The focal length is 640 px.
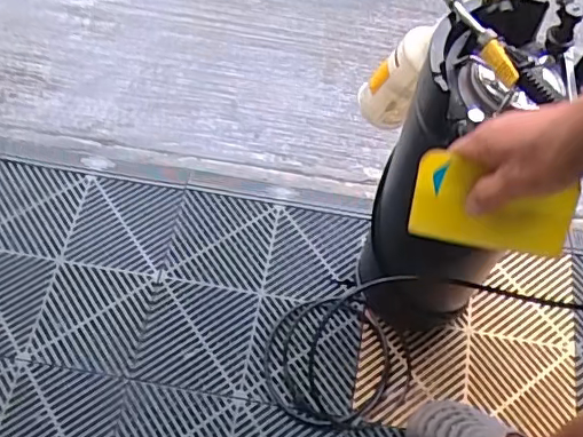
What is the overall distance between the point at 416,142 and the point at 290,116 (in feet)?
2.352

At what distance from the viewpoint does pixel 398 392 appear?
1.107 m

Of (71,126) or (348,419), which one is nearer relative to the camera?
(348,419)

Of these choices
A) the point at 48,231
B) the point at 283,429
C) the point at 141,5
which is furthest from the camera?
the point at 141,5

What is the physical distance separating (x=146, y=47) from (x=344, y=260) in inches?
30.71

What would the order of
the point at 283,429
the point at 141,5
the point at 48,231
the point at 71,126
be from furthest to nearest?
the point at 141,5 → the point at 71,126 → the point at 48,231 → the point at 283,429

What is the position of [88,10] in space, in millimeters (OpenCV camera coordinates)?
(-536, -550, 1691)

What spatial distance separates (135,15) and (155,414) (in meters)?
1.047

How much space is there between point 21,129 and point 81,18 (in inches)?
16.80

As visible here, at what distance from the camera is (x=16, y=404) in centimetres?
110.3

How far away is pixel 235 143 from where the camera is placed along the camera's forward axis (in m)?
1.392

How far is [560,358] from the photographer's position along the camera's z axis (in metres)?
1.136

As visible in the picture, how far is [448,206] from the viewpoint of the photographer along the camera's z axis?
501mm

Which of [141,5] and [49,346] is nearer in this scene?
[49,346]

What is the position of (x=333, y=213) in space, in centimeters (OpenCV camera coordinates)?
(8.5, -1.0, 126.3)

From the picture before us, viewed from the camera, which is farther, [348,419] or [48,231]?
[48,231]

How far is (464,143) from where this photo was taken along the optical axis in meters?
0.478

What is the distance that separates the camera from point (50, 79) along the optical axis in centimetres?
150.6

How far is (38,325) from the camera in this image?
45.68 inches

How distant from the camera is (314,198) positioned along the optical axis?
128.9 cm

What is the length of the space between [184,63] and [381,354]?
850mm

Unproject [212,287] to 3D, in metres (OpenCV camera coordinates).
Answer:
(-0.149, 0.131, 1.204)

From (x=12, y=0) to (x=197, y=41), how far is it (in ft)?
1.743
